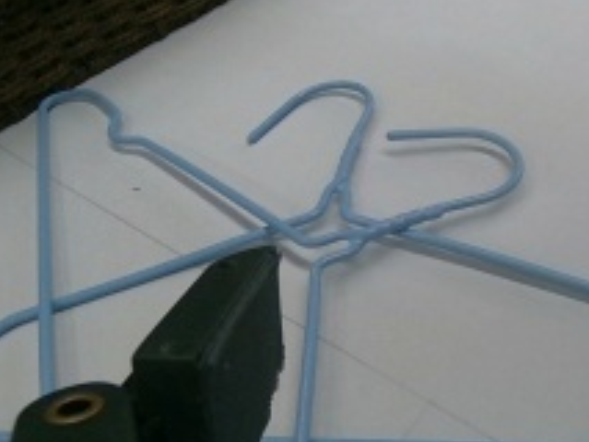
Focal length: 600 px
- What's the distance from my viewpoint to the spot at pixel x=374, y=150? No need to be exact.
- Approx. 28 cm.
- please estimate depth for the spot at pixel x=283, y=103
No need to be exact.
- Approx. 32 cm.
- Can you estimate how far the spot at pixel x=230, y=214 is from the spot at pixel x=283, y=103? No need to be exact.
- Approx. 8 cm.
